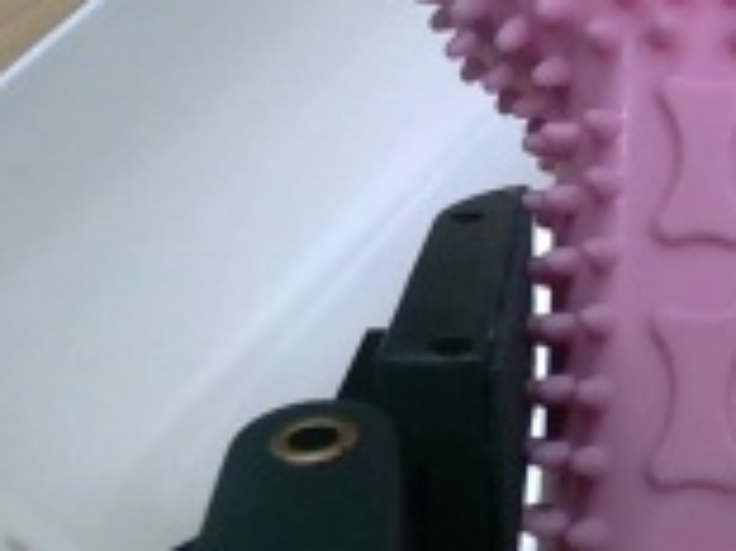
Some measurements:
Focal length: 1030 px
Looking at this photo, what's the depth of the spot at pixel (220,187)? Reply in plain English.
Answer:
It's roughly 291 millimeters from the lens.
Need depth of the spot at pixel (652,83) from the camera. Reply in plain English.
Answer:
About 83 millimeters.
Give the depth of the spot at pixel (154,92) relative to the camera. Reply in plain English.
Answer:
I'd say 255 millimeters.
How far does the camera sit from the spot at pixel (382,235)? Reply in plain English.
Answer:
Roughly 350 millimeters from the viewpoint.
What is the Euclidean distance between the spot at pixel (220,187) and the spot at pixel (154,92)? Reply in plain English.
Answer:
My estimate is 43 millimeters.
What's the 3D distance the spot at pixel (391,429) to the spot at pixel (652,83)? Reply in plain English.
Answer:
It comes to 36 millimeters.
Find the distance between the spot at pixel (443,482) and the camera. Reply in plain English.
Answer:
Around 76 millimeters.
